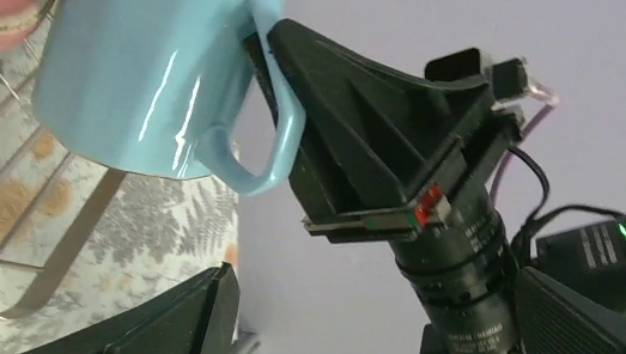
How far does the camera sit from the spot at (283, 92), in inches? The spot at (283, 92) has a depth from the camera of 8 in.
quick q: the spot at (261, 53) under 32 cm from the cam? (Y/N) Y.
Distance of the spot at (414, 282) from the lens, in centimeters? Along the camera's viewing axis, the spot at (414, 282) is 25 cm out.
